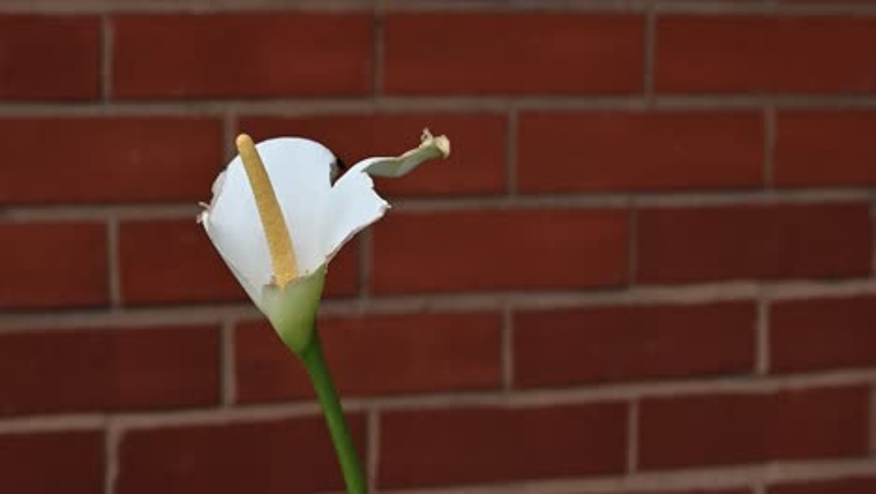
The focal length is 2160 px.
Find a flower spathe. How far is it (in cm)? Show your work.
Location: (300, 219)
Endpoints: (240, 283), (423, 131)
Size in pixels = sqrt((423 - 240)^2 + (283 - 131)^2) = 238 px
Physical size: about 10.9 cm
Distance = focal length * physical size / size in pixels = 2160 * 10.9 / 238 = 98.9 cm
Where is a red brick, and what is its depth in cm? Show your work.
Location: (377, 356)
Endpoints: (236, 365), (500, 347)
Size in pixels = sqrt((500 - 236)^2 + (365 - 347)^2) = 265 px
Physical size: about 20.3 cm
Distance = focal length * physical size / size in pixels = 2160 * 20.3 / 265 = 165.5 cm
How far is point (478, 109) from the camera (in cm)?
164.8
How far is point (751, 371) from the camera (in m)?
1.759
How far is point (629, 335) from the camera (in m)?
1.716
